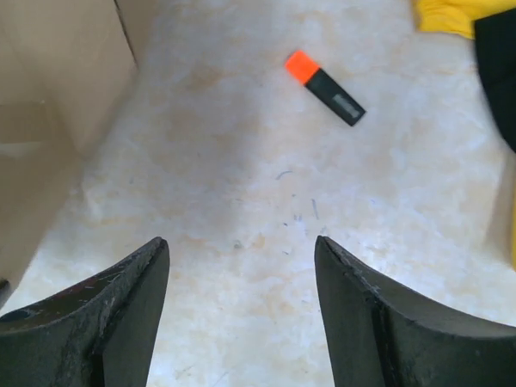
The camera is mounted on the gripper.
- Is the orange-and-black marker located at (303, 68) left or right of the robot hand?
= right
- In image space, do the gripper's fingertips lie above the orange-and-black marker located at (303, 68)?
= no
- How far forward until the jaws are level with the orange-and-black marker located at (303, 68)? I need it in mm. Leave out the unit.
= 296
